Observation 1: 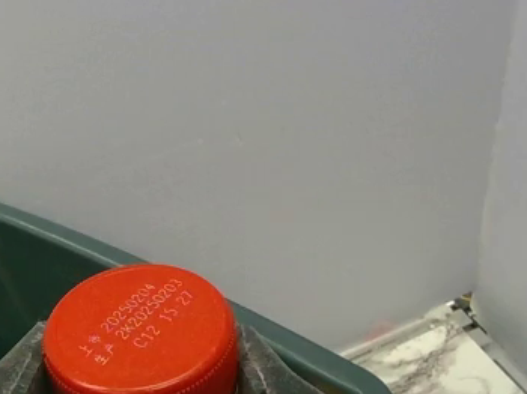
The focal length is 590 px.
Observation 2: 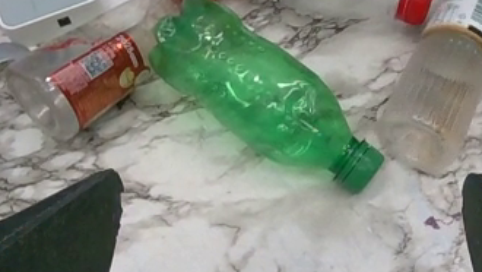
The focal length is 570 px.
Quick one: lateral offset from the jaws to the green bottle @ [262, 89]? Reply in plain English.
1.0 inches left, approximately.

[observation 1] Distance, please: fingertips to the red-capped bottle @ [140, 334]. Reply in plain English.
Around 1.2 inches to the red-capped bottle @ [140, 334].

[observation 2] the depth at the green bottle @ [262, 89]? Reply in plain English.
13.3 inches.

